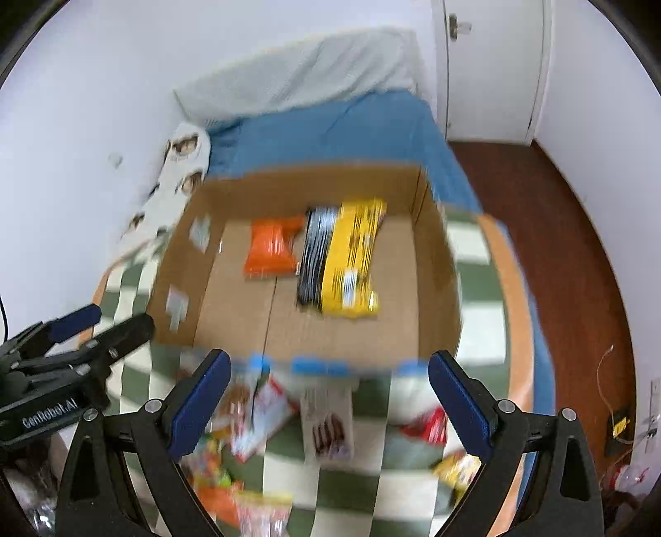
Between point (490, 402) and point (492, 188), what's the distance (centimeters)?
I'd say 180.1 cm.
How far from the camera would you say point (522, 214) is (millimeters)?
Around 1219 mm.
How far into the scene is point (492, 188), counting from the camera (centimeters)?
Roughly 137.1 cm from the viewpoint.
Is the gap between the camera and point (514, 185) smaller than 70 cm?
No
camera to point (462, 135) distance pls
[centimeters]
Approximately 147.1 cm.
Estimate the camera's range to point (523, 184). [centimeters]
It's about 132.8 cm away.
